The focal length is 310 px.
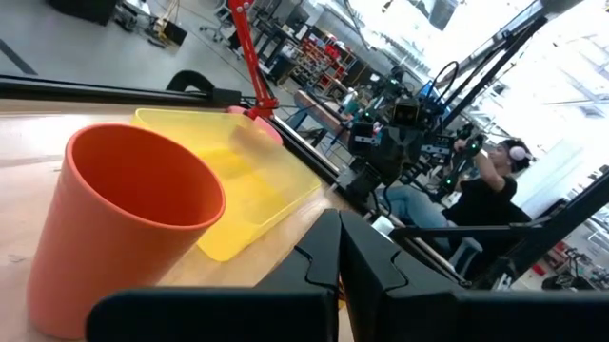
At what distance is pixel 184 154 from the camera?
0.215 meters

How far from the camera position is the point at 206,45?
486.7 cm

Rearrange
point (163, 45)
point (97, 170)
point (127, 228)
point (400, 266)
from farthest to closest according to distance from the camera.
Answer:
point (163, 45)
point (97, 170)
point (127, 228)
point (400, 266)

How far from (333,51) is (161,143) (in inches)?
182.74

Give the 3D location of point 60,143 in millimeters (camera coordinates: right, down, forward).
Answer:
(-250, -31, 309)

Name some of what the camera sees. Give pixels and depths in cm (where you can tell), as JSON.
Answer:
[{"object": "seated person", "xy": [481, 185]}, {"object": "red cup", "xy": [125, 228], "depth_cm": 13.8}]

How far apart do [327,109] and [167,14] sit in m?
3.409

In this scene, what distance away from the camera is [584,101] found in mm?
3751

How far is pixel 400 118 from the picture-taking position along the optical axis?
23.18 inches

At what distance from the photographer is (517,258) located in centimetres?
67.7

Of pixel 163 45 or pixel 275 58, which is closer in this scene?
pixel 163 45

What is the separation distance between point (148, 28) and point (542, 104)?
16.164ft

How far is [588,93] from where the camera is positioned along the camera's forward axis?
146.40 inches

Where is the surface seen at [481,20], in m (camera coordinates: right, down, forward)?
(2.311, -2.027, 4.022)

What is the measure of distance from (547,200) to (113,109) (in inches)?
185.66

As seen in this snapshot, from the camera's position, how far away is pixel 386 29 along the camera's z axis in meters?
4.379

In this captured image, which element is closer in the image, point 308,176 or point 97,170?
point 97,170

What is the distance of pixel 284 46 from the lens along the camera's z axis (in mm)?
4594
